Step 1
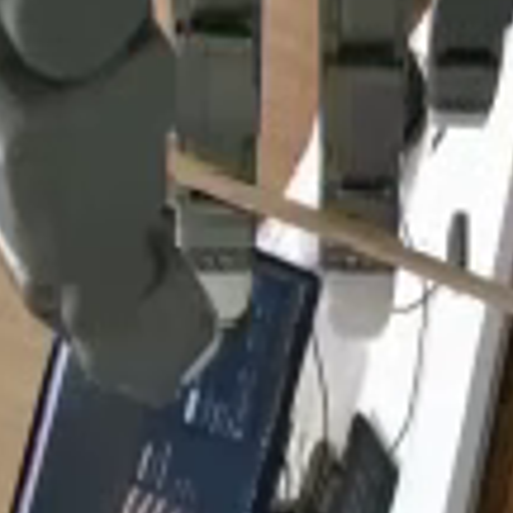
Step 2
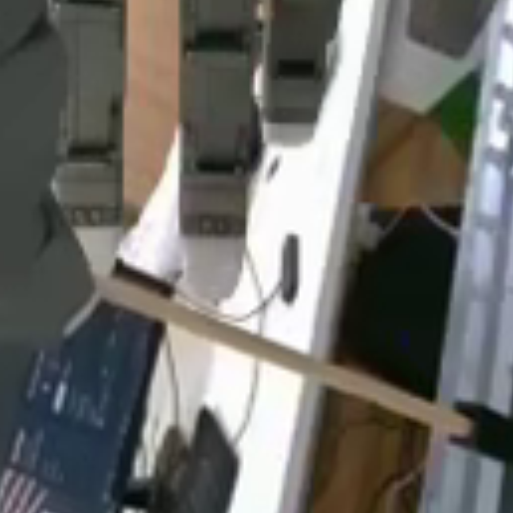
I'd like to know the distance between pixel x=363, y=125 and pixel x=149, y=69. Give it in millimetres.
1994
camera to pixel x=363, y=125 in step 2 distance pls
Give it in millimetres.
588
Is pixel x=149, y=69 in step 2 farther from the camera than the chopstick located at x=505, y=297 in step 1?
yes
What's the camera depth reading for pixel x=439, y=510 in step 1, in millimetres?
521
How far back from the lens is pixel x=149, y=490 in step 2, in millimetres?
914
